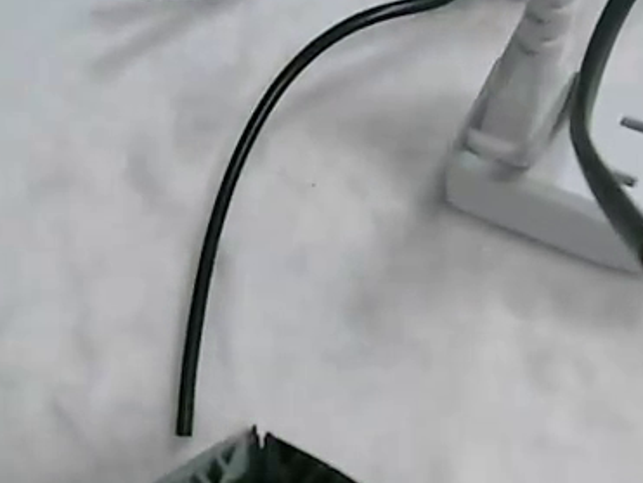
<question>The white plug located at column 522, row 73 and point column 35, row 217: which is further from the camera?</question>
<answer>Point column 35, row 217.</answer>
<question>depth of point column 394, row 360
Answer in cm.</question>
<answer>14.3 cm.</answer>
<question>What depth does the camera see the outlet block located at column 531, row 201 at (cm)?</question>
<answer>14.3 cm.</answer>
<question>Distance of the white plug located at column 522, row 73 relative to the outlet block located at column 531, row 201 (cm)?</question>
<answer>2.8 cm.</answer>
<question>Work out how far point column 364, row 106 is from the camera's viewpoint. Answer in cm.</question>
<answer>16.1 cm.</answer>
